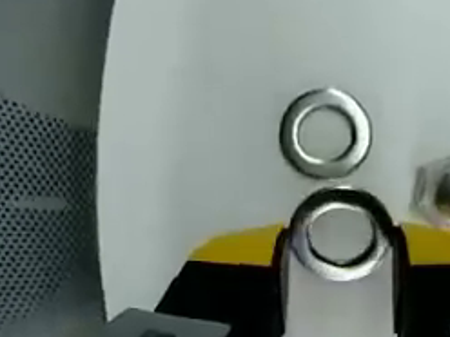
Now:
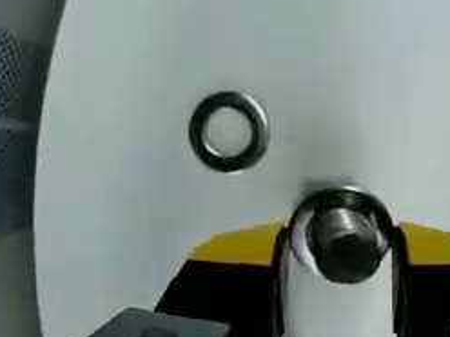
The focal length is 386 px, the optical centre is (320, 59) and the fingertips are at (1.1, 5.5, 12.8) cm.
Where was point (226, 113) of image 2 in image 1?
[306, 118]
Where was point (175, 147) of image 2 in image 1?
[232, 159]
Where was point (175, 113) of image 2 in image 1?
[224, 125]
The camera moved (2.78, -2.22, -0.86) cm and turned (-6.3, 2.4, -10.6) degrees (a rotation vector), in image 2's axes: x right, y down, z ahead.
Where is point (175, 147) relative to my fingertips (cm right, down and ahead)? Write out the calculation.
In image 1: (232, 159)
Lens distortion: too large to triangulate
Depth by eye ~ 16.4 cm
Right of the camera ~ -6.7 cm
Down from the camera ~ 4.0 cm
Offset = (right, down, depth) - fingertips = (-6.7, 4.0, 16.4) - (1.1, 5.5, 12.8) = (-7.8, -1.5, 3.6) cm
If I closed now, would that point be between the fingertips? no
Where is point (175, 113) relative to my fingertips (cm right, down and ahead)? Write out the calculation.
In image 1: (224, 125)
Lens distortion: too large to triangulate
Depth by eye ~ 16.7 cm
Right of the camera ~ -6.7 cm
Down from the camera ~ 2.5 cm
Offset = (right, down, depth) - fingertips = (-6.7, 2.5, 16.7) - (1.1, 5.5, 12.8) = (-7.8, -3.0, 3.9) cm
If I closed now, would that point be between the fingertips? no
